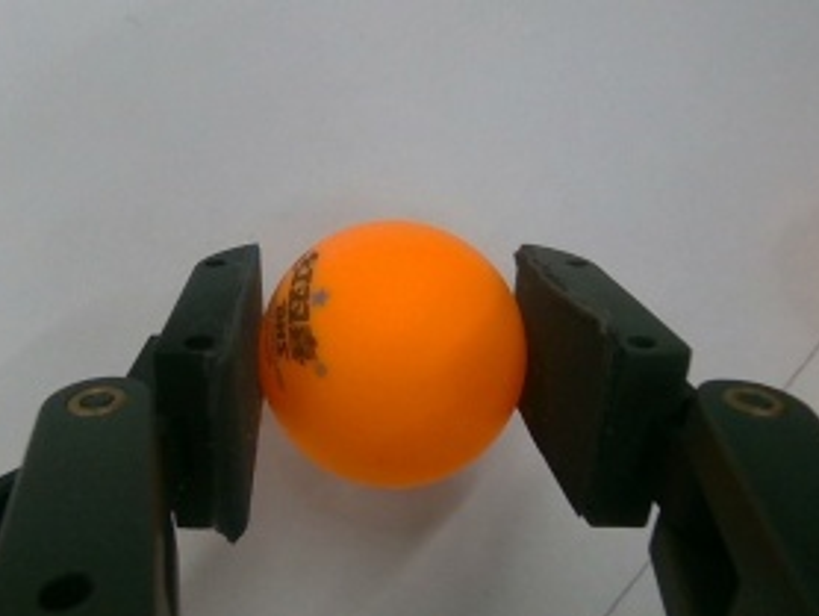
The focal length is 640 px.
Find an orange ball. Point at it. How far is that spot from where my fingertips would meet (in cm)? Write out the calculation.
Where the fingertips would meet: pixel (375, 325), depth ≈ 10.8 cm
Orange ball: pixel (393, 334), depth ≈ 8.4 cm
Ahead = object depth - fingertip depth = 8.4 - 10.8 = -2.4 cm
Right of the fingertips ≈ 0.1 cm
Down from the fingertips ≈ 0.2 cm
Straight-line distance = sqrt(ahead^2 + right^2 + down^2) = sqrt((-2.4)^2 + 0.1^2 + 0.2^2) = 2.4 cm
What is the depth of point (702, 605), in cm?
7.2
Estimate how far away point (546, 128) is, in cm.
14.7
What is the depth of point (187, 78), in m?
0.141
